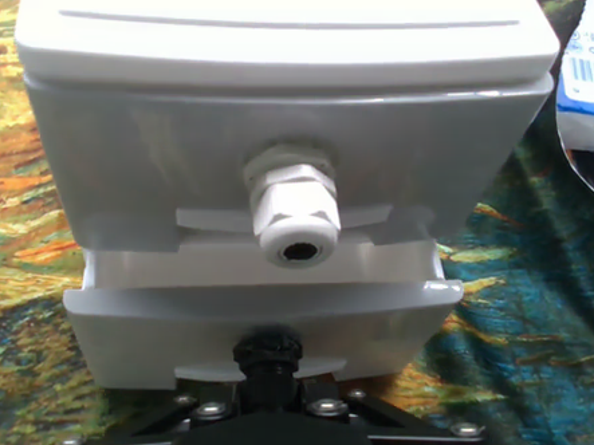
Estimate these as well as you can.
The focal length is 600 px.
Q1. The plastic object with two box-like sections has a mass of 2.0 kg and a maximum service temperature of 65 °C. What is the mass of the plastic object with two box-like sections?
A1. The mass of the plastic object is 2.0 kg.

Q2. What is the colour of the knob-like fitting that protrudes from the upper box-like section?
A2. The protruding fitting is white.

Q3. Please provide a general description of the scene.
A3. A glossy, pale plastic object with two box-like sections, one above the other, stands on a multicoloured patterned surface. Each section has a knob-like fitting at its front, and a black mechanism with metal fasteners occupies the bottom edge. Part of a packaged item appears at the right edge.

Q4. Work out how far the handle at pixel 292,228 is from the camera's viewpoint. Write numbers in words.
A4. eighteen centimetres

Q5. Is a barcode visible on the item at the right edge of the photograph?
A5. Yes, a barcode is visible on the item at the right edge.

Q6. What depth does the camera see the light-grey drawer at pixel 144,321 at? Write numbers in words.
A6. twenty-one centimetres

